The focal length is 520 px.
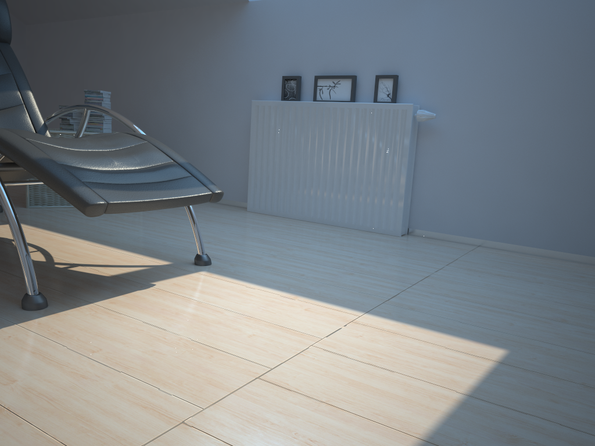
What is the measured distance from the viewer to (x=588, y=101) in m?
2.64

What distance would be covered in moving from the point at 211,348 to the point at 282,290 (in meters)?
0.59

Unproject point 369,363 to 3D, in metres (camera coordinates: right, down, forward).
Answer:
(0.19, 0.37, 1.37)

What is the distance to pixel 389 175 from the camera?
3150 millimetres

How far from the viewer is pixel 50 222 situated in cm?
295

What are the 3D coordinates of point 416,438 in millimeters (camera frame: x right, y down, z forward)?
(239, 434, 1038)

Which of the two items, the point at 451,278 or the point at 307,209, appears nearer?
the point at 451,278

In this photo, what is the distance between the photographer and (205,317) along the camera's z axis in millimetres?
1629

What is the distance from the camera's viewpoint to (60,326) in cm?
149

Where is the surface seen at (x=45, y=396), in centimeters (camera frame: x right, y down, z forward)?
(-54, 37, 111)

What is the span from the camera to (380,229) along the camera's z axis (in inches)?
127

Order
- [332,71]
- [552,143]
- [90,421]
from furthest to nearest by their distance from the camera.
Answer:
1. [332,71]
2. [552,143]
3. [90,421]

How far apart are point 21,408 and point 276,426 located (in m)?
0.53

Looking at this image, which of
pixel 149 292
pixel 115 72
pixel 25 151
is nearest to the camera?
pixel 25 151

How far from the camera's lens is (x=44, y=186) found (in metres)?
3.41

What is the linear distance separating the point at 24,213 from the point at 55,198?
29 cm

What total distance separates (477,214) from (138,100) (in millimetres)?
3013

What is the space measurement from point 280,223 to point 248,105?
1.01 metres

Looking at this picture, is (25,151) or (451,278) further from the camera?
(451,278)

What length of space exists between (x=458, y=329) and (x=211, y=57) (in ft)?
10.0

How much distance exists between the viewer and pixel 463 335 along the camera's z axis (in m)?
1.61

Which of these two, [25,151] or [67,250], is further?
[67,250]

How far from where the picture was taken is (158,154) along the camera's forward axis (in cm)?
211
